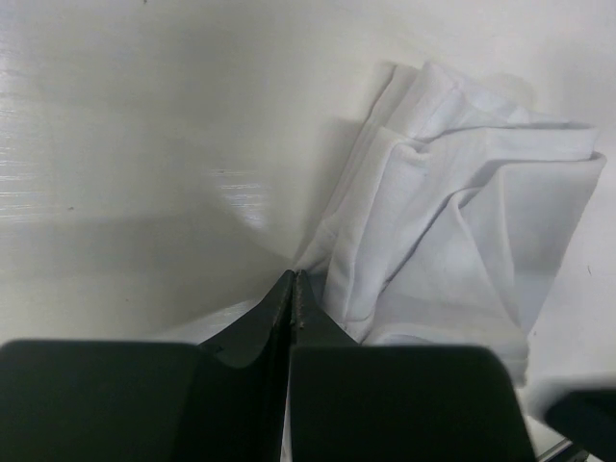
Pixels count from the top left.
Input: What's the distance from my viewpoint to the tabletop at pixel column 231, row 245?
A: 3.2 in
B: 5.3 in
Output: B: 5.3 in
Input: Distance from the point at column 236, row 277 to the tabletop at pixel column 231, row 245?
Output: 0.5 in
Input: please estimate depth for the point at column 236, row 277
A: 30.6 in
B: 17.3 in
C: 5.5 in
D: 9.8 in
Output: C: 5.5 in
